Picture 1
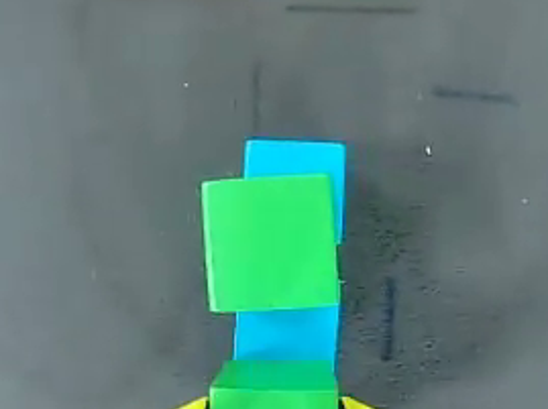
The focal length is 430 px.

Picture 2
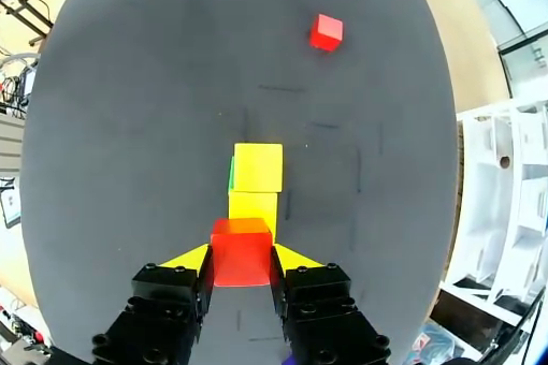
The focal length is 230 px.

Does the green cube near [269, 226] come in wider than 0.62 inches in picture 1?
yes
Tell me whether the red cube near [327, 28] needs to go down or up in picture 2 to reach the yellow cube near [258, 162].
down
